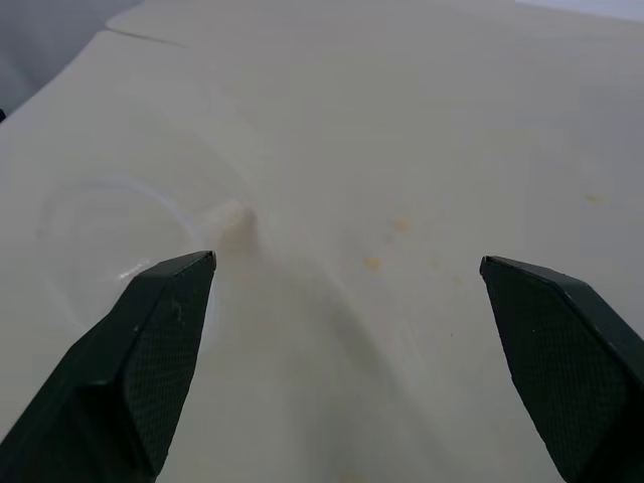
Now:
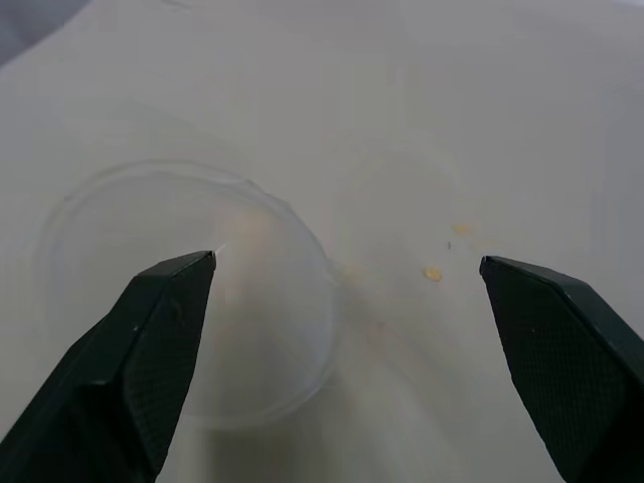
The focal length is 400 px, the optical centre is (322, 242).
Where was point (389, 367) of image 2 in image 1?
[354, 336]
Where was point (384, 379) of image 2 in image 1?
[350, 346]
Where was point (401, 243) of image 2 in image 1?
[365, 238]
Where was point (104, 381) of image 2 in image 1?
on the gripper
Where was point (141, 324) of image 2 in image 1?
on the gripper
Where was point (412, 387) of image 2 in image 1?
[371, 351]
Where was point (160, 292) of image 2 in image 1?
on the gripper
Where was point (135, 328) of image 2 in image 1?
on the gripper
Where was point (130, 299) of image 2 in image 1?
on the gripper
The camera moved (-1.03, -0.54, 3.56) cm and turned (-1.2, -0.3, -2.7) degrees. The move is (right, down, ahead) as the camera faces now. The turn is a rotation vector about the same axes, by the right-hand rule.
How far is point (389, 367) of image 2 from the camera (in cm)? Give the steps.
Same point in image 1: (354, 336)
Lens distortion: small
With the camera's turn undone = (354, 336) rotated by (1.2, 0.3, 2.7) degrees = (352, 329)
Disparity in y = 329 - 367 = -38 px
Pixels from centre = 329 - 242 = 87 px
Depth = (focal length * move down - pixels from centre * move ahead) / disparity = (400 * (-0.54) - 87 * 3.56) / (-38) = (-216 - 309.72) / (-38) = -525.72 / (-38) = 13.8 cm
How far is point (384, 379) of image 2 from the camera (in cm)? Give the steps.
Same point in image 1: (350, 346)
Lens distortion: small
With the camera's turn undone = (350, 346) rotated by (1.2, 0.3, 2.7) degrees = (347, 338)
Disparity in y = 338 - 379 = -41 px
Pixels from centre = 338 - 242 = 96 px
Depth = (focal length * move down - pixels from centre * move ahead) / disparity = (400 * (-0.54) - 96 * 3.56) / (-41) = (-216 - 341.76) / (-41) = -557.76 / (-41) = 13.6 cm
